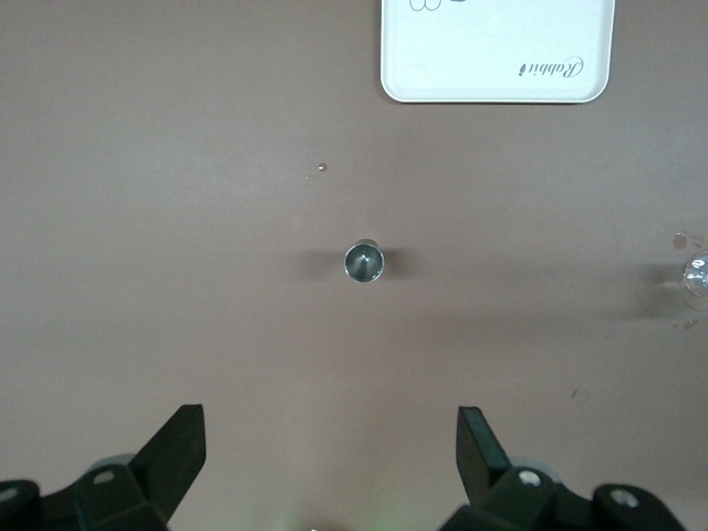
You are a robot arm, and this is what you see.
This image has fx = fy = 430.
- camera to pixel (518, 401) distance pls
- roughly 65.3 cm
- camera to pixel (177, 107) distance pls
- roughly 59.9 cm
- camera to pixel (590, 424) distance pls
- roughly 65.6 cm
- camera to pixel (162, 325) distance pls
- roughly 64.8 cm
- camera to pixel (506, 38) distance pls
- roughly 57.6 cm
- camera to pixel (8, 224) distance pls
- roughly 62.9 cm
